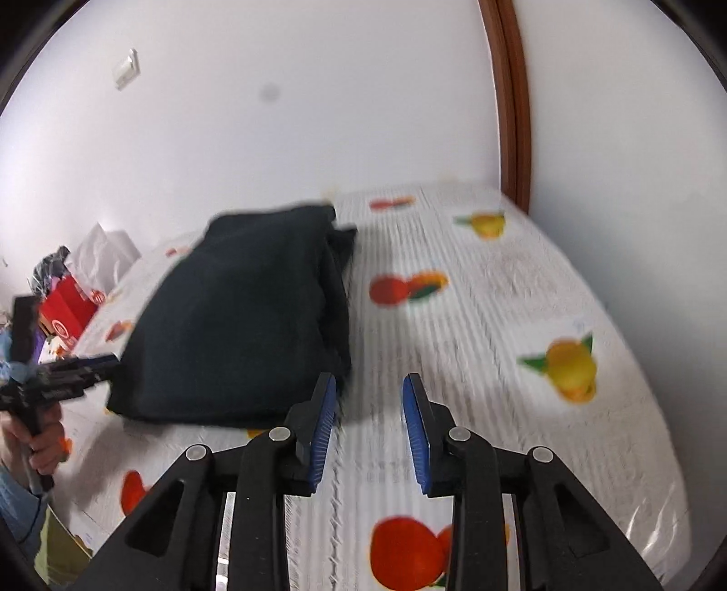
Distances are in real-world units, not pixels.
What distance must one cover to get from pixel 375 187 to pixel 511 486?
1.888 ft

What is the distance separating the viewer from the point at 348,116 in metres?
0.455

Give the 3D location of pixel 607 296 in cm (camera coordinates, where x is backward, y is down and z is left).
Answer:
(-30.8, -1.8, -36.1)

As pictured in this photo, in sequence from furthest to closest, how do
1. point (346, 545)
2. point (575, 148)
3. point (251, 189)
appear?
point (251, 189), point (575, 148), point (346, 545)

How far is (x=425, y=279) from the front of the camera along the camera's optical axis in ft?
0.978

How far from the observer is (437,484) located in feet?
0.208

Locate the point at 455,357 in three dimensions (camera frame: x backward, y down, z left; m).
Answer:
(-0.217, 0.040, -0.071)

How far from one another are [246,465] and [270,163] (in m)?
0.601

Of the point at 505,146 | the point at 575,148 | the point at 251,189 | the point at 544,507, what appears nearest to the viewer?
the point at 544,507

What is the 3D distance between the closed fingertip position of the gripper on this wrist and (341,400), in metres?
0.087

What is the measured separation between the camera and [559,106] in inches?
11.24

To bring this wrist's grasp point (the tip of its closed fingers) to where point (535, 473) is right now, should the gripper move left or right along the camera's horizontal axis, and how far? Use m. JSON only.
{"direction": "right", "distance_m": 0.045}

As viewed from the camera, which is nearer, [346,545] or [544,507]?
[544,507]

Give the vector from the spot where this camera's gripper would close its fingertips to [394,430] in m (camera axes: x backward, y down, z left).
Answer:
(-0.051, 0.048, -0.017)

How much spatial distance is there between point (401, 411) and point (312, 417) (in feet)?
0.398

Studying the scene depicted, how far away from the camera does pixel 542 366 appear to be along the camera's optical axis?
0.190m

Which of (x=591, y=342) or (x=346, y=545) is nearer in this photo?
(x=346, y=545)

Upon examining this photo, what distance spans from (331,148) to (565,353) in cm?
53.0

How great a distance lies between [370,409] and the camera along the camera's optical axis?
0.643ft

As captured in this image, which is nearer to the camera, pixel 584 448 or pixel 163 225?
pixel 584 448

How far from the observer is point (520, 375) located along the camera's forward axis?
0.623 feet

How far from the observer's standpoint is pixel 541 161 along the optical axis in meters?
0.398

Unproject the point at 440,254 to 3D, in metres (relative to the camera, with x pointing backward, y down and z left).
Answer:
(-0.329, -0.065, -0.088)

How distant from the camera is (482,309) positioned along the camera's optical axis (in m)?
0.249

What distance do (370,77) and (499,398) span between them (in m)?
0.557

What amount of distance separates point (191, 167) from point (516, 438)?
76.8 centimetres

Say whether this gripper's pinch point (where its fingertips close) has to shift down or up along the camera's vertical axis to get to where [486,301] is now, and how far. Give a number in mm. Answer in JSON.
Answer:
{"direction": "up", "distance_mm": 43}
